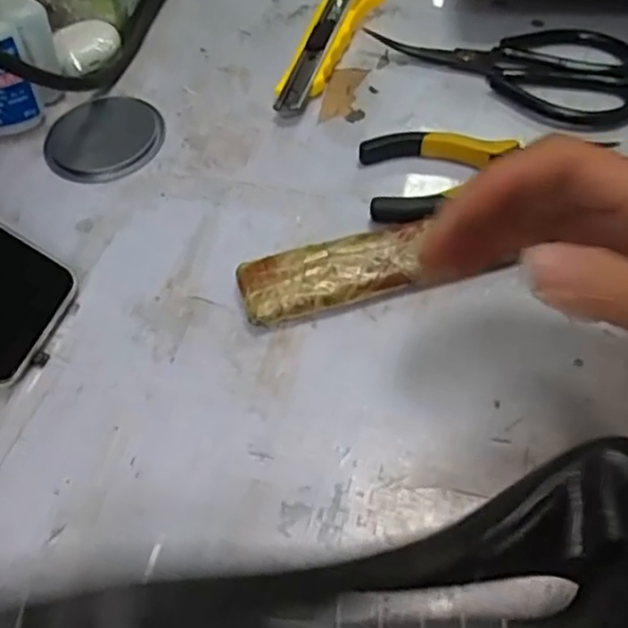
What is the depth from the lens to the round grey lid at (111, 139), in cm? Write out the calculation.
Edge pixels: (44, 139), (164, 139)
Physical size across the line of sight ≈ 8.2 cm
Apparent size = 164 - 44 = 120 px
Focal length ≈ 690 px
Distance = focal length · physical size / apparent size = 690 · 8.2 / 120 = 47.1 cm
